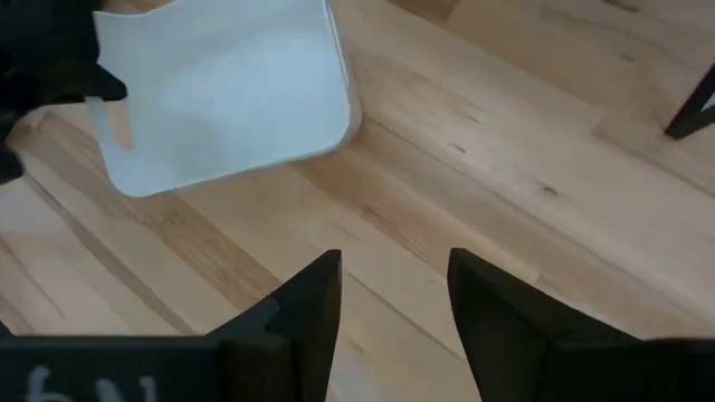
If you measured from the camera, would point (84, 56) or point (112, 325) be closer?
point (84, 56)
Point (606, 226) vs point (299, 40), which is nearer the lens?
point (606, 226)
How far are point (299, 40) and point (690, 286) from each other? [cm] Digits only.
35.4
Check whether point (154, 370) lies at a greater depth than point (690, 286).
Nope.
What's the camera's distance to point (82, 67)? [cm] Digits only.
20.0
